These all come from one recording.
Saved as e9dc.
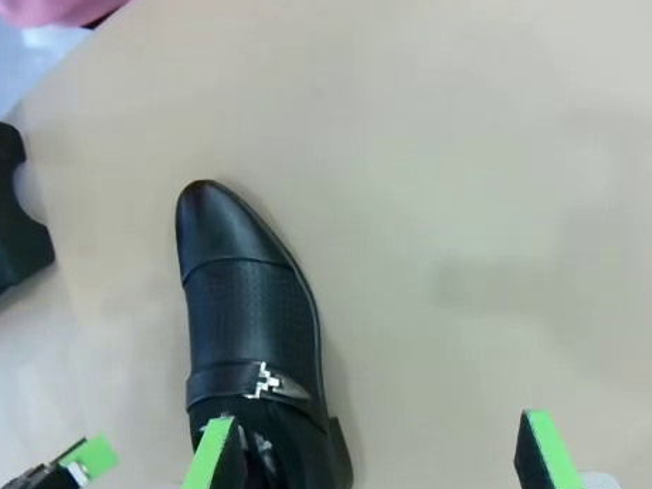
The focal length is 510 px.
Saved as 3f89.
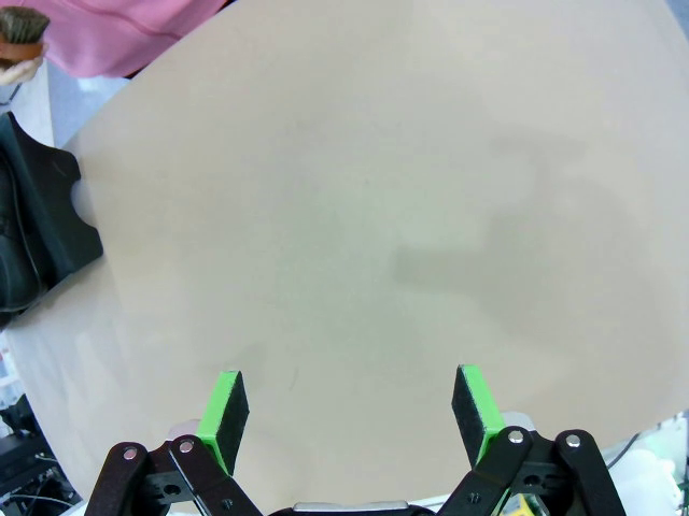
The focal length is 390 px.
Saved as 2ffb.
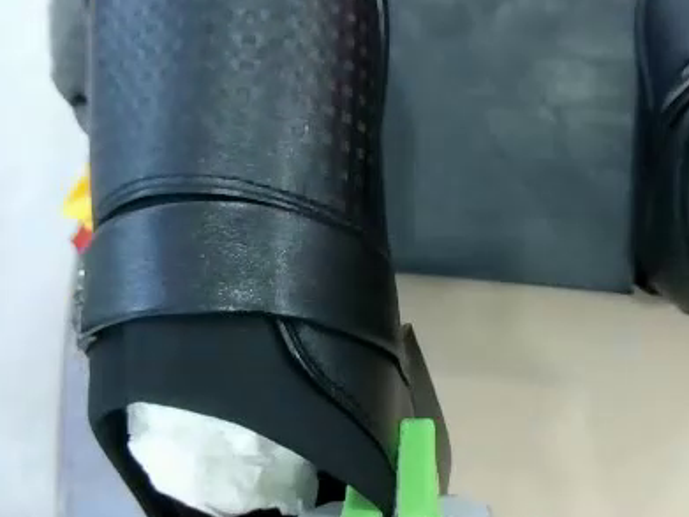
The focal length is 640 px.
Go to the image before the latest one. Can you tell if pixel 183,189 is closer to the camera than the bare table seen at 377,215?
No
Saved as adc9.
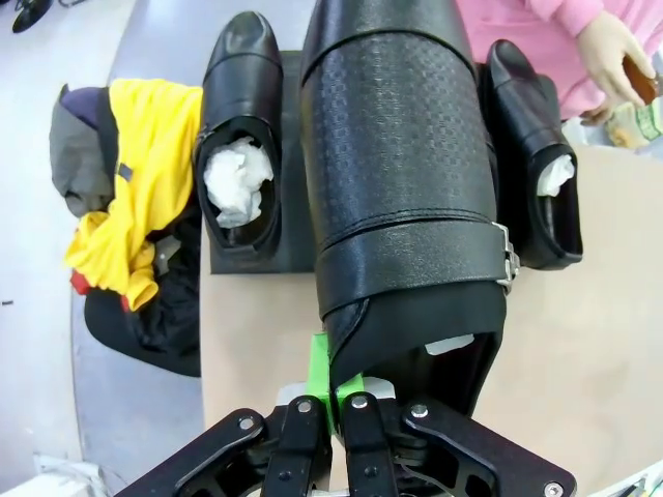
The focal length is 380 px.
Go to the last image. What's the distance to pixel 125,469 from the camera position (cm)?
117
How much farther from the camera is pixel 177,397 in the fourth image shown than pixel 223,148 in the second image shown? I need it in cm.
85
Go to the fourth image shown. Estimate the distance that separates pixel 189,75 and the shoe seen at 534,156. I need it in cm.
161
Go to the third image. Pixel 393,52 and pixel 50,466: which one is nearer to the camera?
pixel 393,52
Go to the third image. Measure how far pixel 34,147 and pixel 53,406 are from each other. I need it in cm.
71
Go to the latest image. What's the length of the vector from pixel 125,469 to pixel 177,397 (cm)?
43
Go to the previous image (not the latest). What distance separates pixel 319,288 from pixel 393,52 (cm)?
30
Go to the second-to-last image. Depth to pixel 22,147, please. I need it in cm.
164
